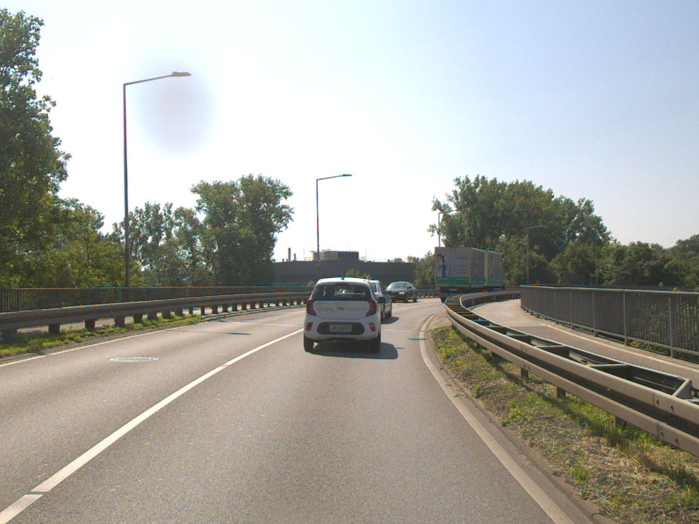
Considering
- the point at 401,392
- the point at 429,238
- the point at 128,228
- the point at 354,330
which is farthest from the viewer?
the point at 429,238

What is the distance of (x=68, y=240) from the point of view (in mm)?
30181

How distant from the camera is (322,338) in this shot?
15.9 metres

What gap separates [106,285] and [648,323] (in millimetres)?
22426

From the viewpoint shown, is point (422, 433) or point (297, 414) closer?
point (422, 433)

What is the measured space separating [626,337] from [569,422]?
917 cm

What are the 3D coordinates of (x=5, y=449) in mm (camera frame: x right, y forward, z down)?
(-2908, 6602, 1514)

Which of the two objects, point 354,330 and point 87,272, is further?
point 87,272

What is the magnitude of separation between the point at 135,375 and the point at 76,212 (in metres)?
18.3

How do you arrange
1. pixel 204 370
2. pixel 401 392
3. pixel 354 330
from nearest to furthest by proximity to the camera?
1. pixel 401 392
2. pixel 204 370
3. pixel 354 330

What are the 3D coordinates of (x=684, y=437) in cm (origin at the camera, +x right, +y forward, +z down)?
(207, 500, 104)

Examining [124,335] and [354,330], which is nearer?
[354,330]

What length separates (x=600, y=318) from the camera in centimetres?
1729

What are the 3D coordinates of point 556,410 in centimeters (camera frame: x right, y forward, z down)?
(203, 788, 139)

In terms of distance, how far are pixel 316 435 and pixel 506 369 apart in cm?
443

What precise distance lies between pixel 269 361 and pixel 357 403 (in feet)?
15.1

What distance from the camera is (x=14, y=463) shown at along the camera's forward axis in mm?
6216

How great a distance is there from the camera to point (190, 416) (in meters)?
8.41

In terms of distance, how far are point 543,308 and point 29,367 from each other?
17240 millimetres

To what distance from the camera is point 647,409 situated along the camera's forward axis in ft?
18.3

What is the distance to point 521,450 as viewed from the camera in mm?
6970

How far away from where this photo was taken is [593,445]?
6394 mm

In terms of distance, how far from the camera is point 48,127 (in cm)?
2123
